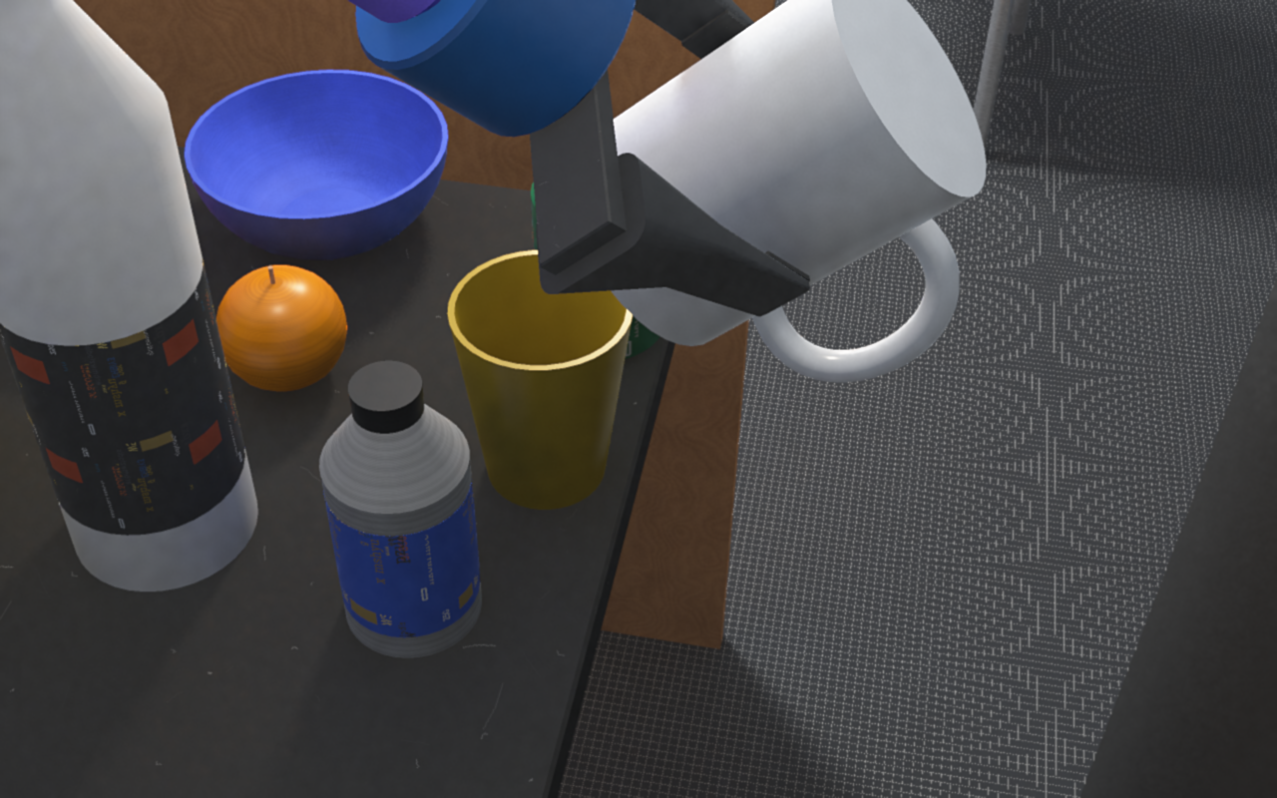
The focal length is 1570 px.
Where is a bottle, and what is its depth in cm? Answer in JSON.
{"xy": [401, 517], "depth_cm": 65.0}
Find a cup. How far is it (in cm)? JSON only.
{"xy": [539, 405], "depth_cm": 71.8}
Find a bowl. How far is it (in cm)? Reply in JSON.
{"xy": [318, 162], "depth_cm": 97.3}
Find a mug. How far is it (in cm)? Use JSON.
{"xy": [816, 166], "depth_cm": 41.2}
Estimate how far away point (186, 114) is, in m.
1.328
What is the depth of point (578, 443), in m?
0.747
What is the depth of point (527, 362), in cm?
79.5
